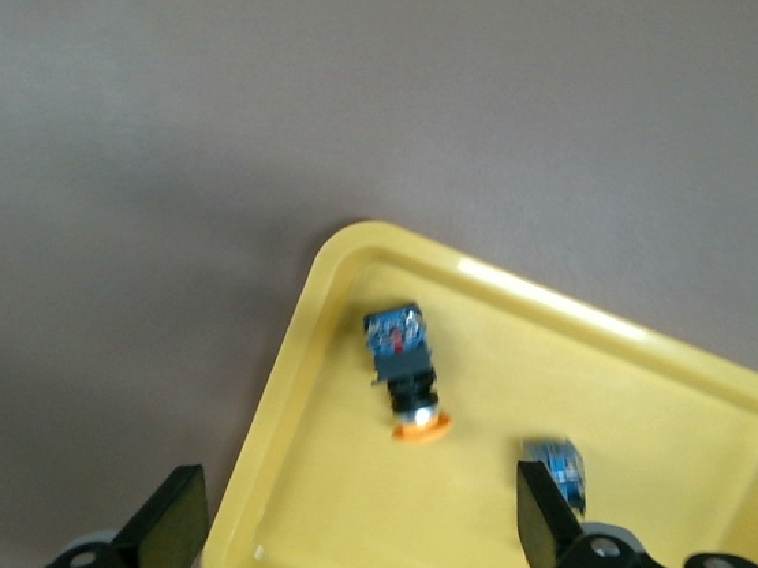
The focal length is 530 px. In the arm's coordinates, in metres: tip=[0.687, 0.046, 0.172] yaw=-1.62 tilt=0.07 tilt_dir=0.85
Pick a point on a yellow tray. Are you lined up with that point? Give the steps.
Yellow tray: at (708, 458)
Where the gripper would land: (388, 364)
Error right in the image ≈ 0.202 m
Error up in the image ≈ -0.068 m
Image right, in the arm's axes = (cos(yaw), sin(yaw)) = (cos(-1.62), sin(-1.62)) = (-0.049, -0.999)
Image up, in the arm's axes = (-sin(yaw), cos(yaw)) = (0.999, -0.049)
Move = error right · image right + error up · image up = 0.202 · (-0.049, -0.999) + (-0.068) · (0.999, -0.049) = (-0.078, -0.198) m
New position = tip + move = (0.687, 0.046) + (-0.078, -0.198) = (0.609, -0.152) m
Length of the move = √((-0.078)² + (-0.198)²) = 0.213 m
Lined up (within 0.02 m)? 0.213 ≥ 0.02, so no
